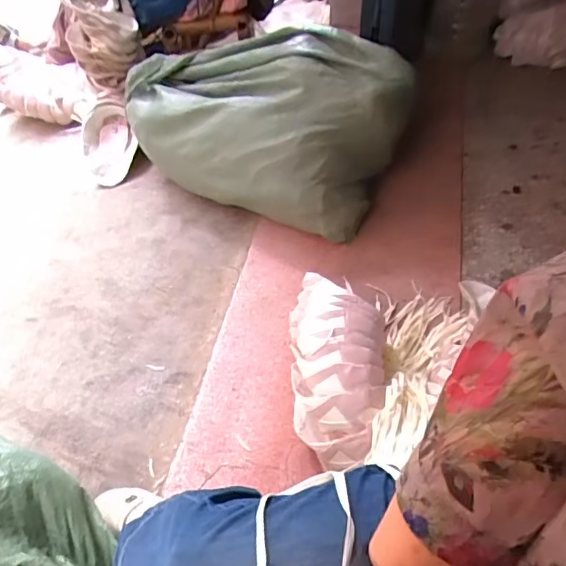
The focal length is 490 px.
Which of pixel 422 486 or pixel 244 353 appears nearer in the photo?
pixel 422 486

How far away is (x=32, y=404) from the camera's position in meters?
1.028

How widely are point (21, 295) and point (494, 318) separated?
121.9 cm

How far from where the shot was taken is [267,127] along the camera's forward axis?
1.131m

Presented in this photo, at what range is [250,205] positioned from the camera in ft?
4.065

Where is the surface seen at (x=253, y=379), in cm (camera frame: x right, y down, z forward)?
(-6.0, 19.7, 100.9)

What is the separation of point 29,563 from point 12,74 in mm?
1515

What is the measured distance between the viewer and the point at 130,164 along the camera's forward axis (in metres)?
1.501

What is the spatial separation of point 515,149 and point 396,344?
821 millimetres

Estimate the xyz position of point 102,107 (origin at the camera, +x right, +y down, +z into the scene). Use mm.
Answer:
(-543, -526, 1482)

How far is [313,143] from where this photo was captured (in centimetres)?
110.6

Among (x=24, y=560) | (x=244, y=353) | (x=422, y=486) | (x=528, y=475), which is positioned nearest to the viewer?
(x=528, y=475)

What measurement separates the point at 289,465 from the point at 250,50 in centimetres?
93.8

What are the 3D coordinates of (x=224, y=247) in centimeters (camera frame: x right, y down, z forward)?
(-15.1, -9.2, 127.9)

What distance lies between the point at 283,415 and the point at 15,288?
0.788 meters

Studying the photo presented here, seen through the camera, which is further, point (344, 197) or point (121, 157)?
point (121, 157)

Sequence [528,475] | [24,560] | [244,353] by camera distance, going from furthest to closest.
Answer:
1. [244,353]
2. [24,560]
3. [528,475]

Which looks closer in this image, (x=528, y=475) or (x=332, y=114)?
(x=528, y=475)

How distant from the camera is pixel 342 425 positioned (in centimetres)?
81.5

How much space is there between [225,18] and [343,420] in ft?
4.319

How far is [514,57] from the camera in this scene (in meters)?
1.737

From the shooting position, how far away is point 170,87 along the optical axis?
49.69 inches

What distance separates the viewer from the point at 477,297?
1.037 meters
